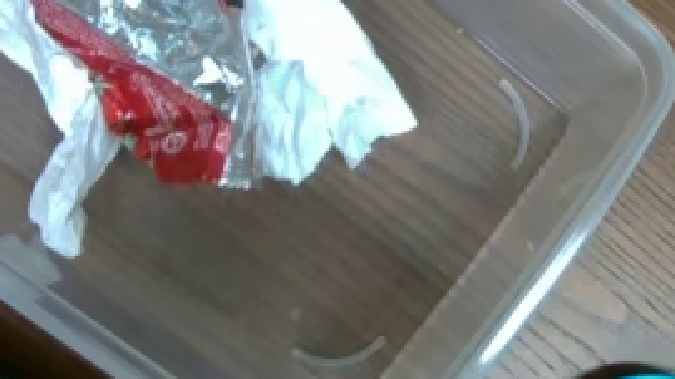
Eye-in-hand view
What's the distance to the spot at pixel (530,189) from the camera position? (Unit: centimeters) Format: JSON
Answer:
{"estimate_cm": 34.7}
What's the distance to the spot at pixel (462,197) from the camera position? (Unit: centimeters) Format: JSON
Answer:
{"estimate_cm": 34.8}
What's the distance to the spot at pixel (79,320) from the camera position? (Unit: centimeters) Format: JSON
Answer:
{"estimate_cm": 34.0}
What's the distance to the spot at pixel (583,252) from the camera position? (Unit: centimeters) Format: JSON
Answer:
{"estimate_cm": 34.4}
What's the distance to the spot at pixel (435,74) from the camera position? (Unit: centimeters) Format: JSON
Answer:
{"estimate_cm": 35.4}
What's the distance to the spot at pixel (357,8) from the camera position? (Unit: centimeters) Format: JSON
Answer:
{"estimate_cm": 35.8}
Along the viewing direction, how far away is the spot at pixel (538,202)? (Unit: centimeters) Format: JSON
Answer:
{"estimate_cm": 34.2}
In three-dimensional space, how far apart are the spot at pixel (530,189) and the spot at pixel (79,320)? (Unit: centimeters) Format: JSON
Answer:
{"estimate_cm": 18.8}
